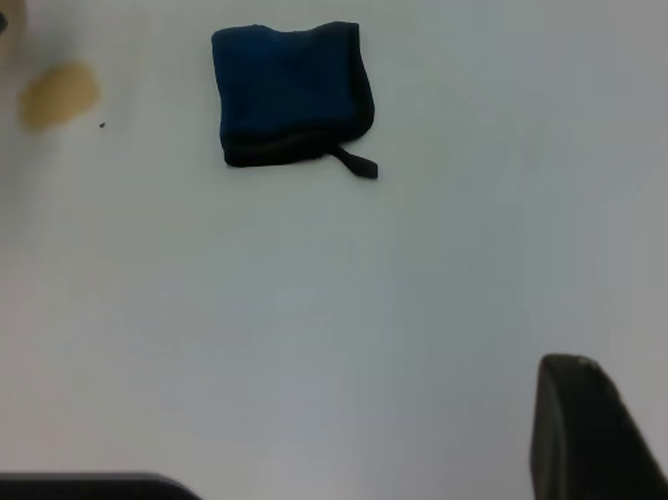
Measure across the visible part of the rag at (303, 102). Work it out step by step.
Real size ≈ 10.6 cm
Endpoints: (220, 107), (372, 98)
Size in the image = sqrt((372 - 220)^2 + (107 - 98)^2) = 152 px
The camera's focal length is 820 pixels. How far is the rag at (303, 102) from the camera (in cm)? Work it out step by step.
Distance from the camera = focal length * real size / size in the image = 820 * 10.6 / 152 = 57.2 cm
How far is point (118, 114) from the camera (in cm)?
59.2
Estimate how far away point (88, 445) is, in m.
0.461
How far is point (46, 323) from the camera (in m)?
0.504
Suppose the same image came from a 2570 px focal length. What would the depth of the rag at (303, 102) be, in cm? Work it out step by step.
Distance from the camera = focal length * real size / size in the image = 2570 * 10.6 / 152 = 179.2 cm
